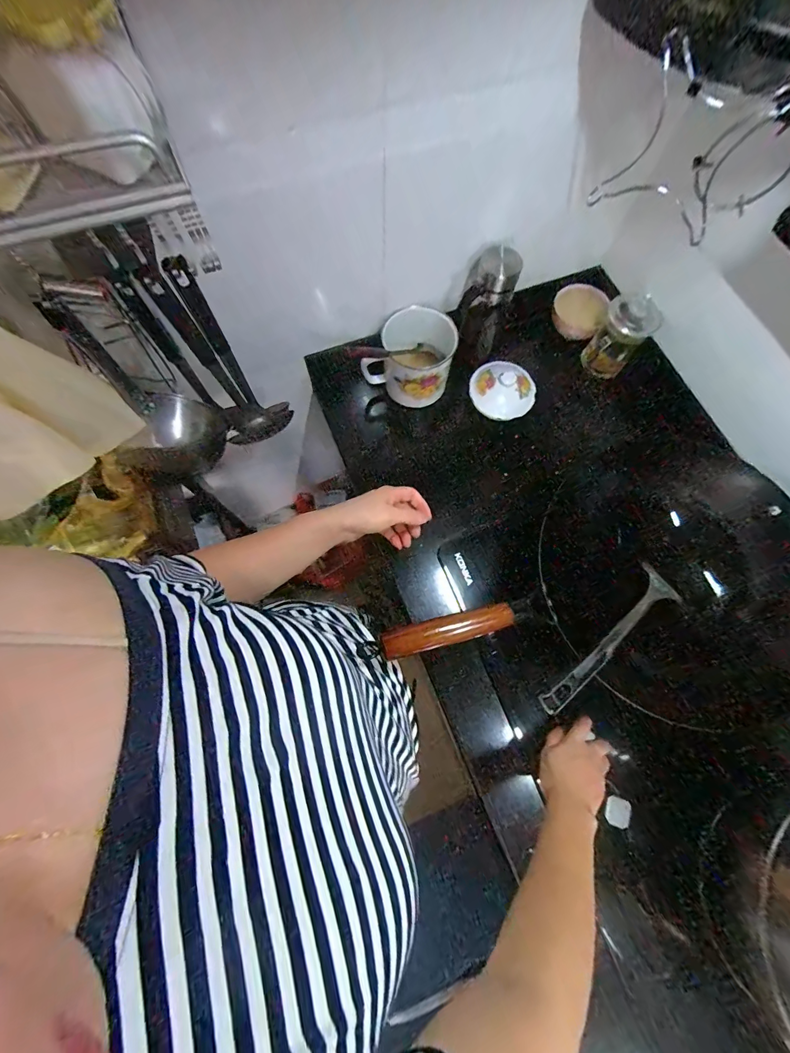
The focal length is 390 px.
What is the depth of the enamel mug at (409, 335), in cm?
71.1
